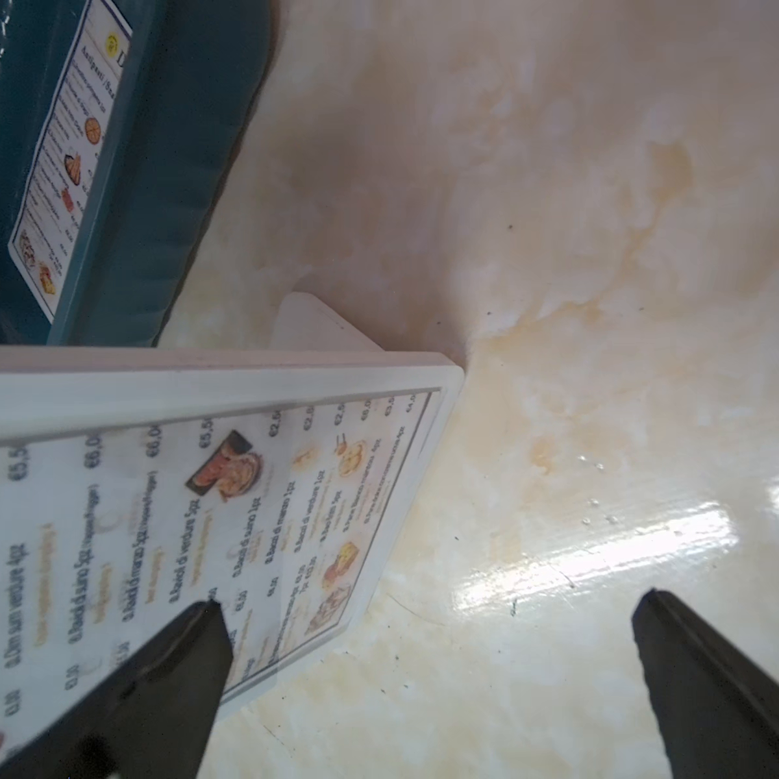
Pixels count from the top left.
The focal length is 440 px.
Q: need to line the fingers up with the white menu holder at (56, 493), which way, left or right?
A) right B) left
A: B
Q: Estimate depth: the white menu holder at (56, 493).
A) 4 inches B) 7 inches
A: A
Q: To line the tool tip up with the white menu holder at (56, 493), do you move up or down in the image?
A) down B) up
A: B
